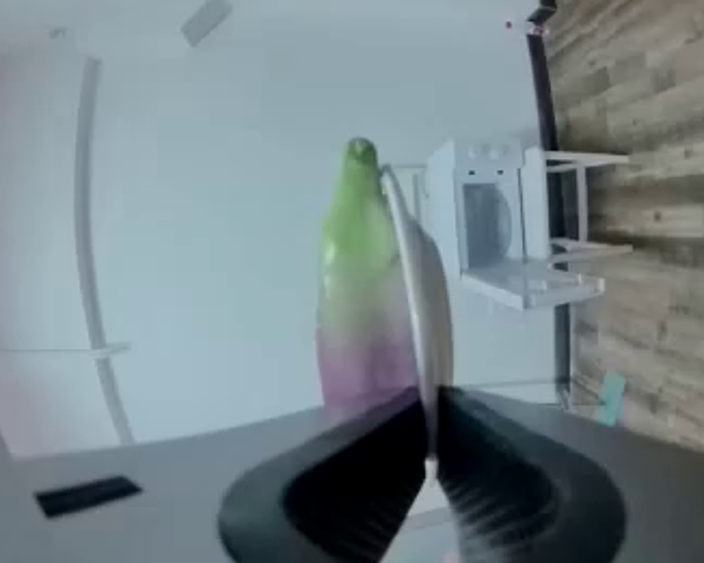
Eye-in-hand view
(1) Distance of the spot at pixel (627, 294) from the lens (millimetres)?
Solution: 961 millimetres
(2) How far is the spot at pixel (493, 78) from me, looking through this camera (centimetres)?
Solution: 115.8 centimetres
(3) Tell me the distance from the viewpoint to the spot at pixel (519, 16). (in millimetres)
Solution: 1050 millimetres
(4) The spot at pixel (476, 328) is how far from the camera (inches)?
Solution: 52.9 inches
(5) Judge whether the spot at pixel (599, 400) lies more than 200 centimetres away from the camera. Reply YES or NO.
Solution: NO
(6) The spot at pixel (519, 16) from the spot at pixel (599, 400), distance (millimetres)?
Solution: 1852 millimetres
